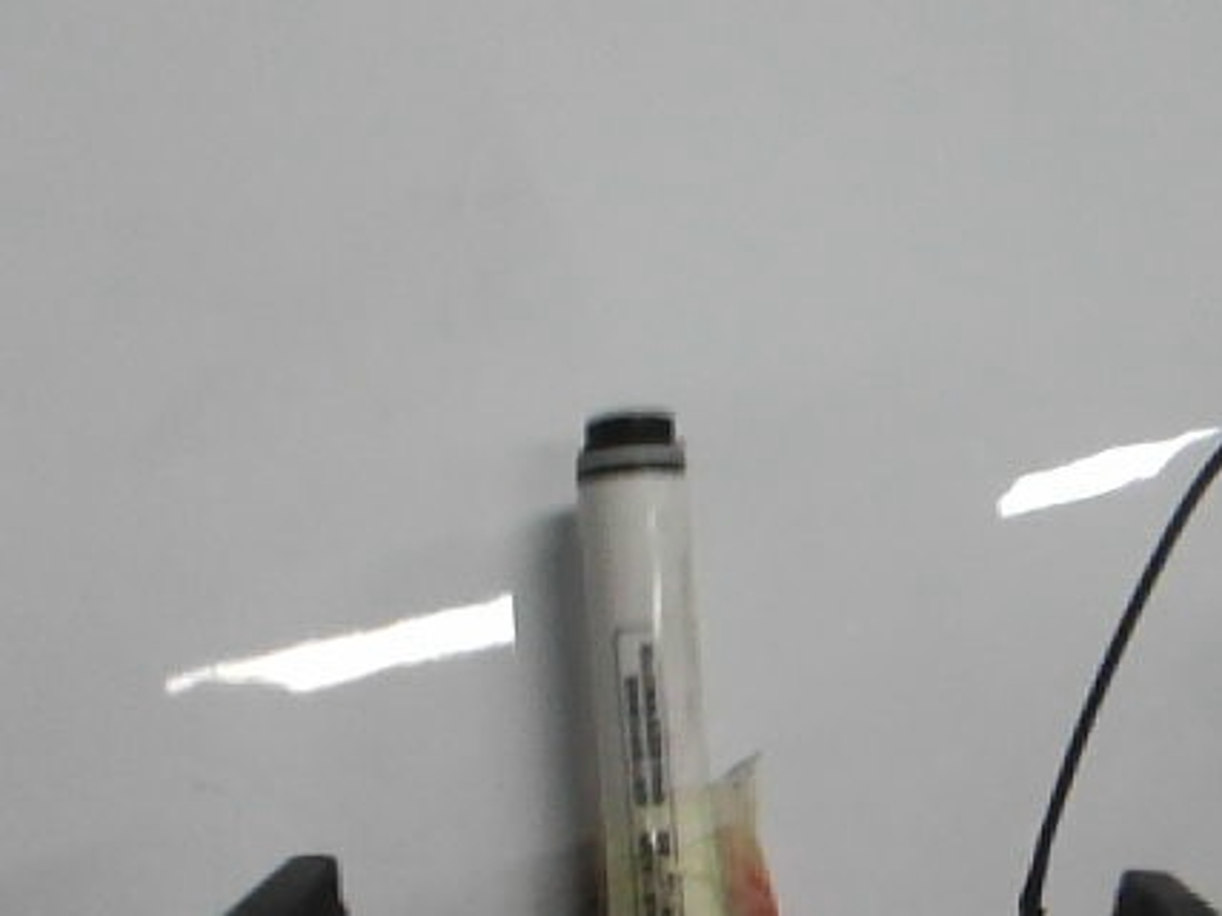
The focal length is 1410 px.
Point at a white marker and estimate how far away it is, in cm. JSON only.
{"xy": [665, 883], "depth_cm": 18.5}
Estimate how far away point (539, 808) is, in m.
0.20
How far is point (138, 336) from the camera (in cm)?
18.5
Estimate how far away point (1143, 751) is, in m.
0.25
